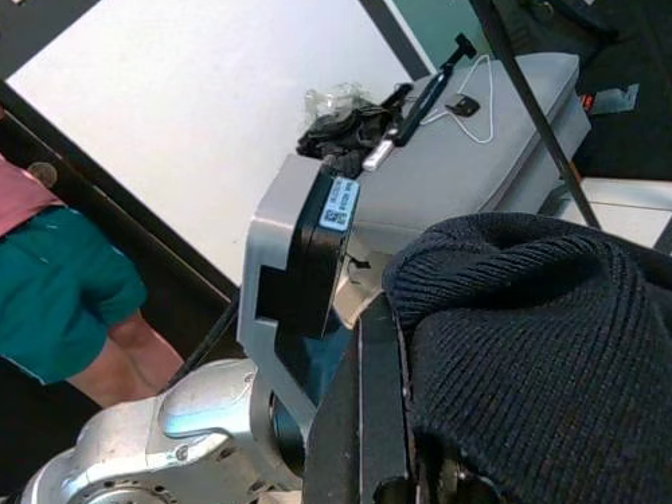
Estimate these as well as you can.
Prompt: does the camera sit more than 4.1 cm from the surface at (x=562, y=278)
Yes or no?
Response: yes

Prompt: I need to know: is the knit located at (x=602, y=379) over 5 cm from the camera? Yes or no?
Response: yes

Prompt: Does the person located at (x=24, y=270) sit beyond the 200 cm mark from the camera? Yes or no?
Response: no

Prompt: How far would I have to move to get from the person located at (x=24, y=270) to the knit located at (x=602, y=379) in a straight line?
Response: 119.4 cm

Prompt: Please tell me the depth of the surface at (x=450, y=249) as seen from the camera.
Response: 8.9 cm

